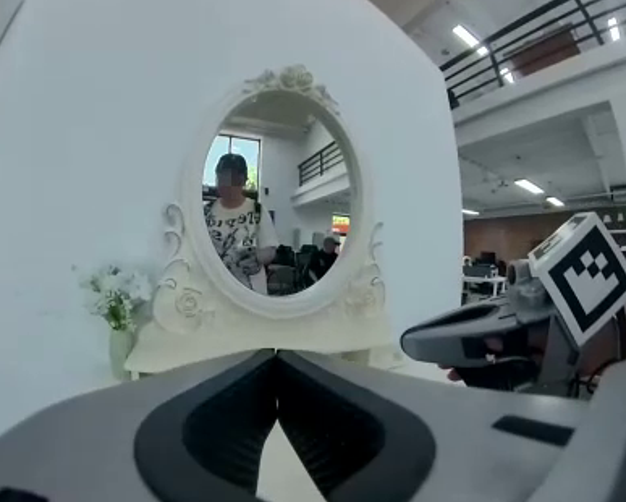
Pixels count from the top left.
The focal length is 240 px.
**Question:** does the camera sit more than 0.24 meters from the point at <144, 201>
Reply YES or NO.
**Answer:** YES

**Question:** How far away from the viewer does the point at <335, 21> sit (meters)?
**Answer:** 0.728 meters

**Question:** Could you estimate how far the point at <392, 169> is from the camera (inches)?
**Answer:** 32.1 inches

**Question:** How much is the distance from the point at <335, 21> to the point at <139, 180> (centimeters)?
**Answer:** 92.2 centimeters

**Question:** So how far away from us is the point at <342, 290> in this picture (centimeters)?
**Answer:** 68.6 centimeters

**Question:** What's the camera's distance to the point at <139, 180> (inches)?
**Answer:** 19.0 inches

